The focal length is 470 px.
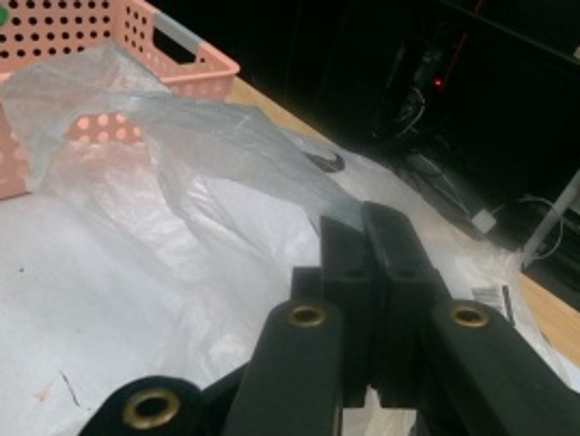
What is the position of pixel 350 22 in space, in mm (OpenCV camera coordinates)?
(180, -574, 1380)

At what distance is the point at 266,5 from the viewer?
1.412 meters

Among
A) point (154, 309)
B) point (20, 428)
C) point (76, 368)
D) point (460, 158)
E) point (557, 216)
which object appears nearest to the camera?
point (20, 428)

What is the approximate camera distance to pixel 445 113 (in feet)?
6.569

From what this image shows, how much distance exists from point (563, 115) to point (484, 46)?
472 mm

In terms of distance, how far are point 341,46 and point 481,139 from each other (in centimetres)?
77.4

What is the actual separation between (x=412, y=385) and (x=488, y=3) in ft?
6.697

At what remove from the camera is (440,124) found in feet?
6.652

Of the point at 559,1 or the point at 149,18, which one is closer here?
the point at 149,18

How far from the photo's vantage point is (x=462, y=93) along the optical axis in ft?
6.266

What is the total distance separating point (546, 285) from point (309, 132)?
4.247ft

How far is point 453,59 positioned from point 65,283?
6.336ft

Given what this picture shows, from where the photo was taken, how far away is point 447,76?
1944mm

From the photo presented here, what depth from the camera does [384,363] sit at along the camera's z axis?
77 mm

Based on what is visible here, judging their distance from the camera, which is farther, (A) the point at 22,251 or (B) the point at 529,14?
(B) the point at 529,14

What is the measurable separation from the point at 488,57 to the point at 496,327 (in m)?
1.969

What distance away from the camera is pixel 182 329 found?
0.972 feet

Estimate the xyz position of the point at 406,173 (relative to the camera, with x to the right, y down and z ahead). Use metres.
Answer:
(0.478, -0.180, 1.891)

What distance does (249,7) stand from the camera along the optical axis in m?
1.437

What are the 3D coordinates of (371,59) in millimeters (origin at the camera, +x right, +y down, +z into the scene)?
(268, -513, 1514)

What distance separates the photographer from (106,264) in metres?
0.329

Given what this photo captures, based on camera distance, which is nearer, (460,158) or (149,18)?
(149,18)

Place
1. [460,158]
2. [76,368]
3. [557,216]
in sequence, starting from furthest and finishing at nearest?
[460,158] > [557,216] > [76,368]
